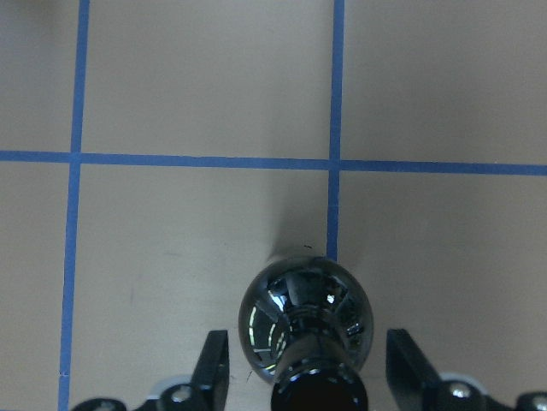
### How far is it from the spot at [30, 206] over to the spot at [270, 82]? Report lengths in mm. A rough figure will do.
251 millimetres

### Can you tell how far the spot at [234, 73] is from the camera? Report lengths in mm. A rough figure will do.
367 millimetres

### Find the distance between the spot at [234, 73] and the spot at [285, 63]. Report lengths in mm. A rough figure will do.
48 millimetres

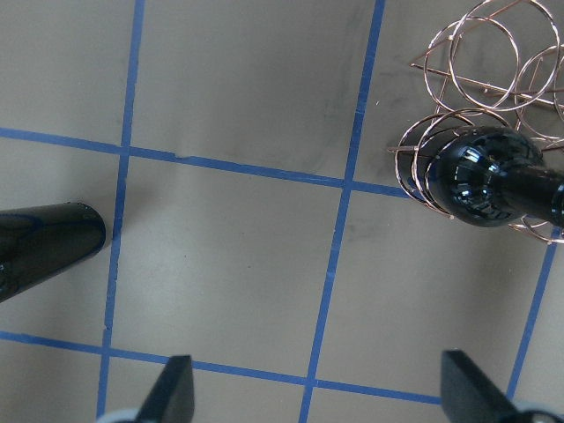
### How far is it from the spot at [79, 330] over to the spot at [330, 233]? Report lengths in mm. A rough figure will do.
315 millimetres

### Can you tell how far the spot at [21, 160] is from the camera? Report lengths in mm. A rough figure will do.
445 millimetres

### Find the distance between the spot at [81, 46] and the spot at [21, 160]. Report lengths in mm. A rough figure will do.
142 millimetres

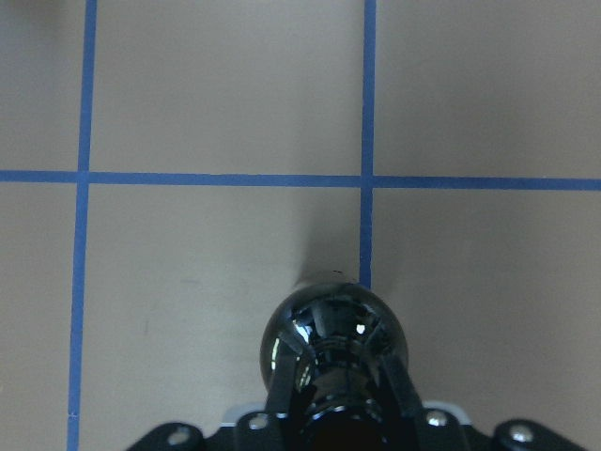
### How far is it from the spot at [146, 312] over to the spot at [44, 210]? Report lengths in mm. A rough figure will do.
123 millimetres

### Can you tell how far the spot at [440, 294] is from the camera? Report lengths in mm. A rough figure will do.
359 millimetres

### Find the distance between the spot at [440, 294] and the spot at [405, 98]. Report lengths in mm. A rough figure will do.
166 millimetres

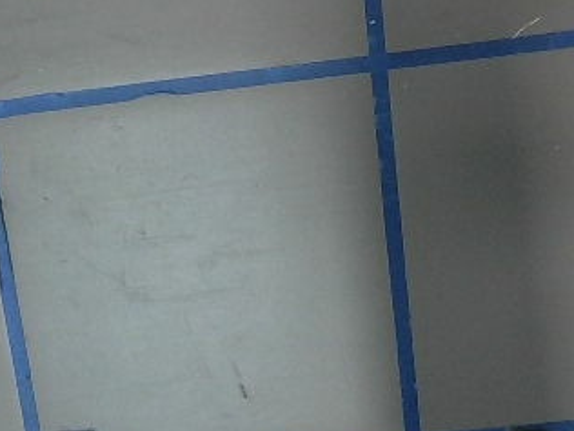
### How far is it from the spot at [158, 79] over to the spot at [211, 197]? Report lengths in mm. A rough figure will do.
78 millimetres

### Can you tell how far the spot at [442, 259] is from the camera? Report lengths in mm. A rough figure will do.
517 millimetres

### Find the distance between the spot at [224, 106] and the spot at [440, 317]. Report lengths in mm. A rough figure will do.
184 millimetres

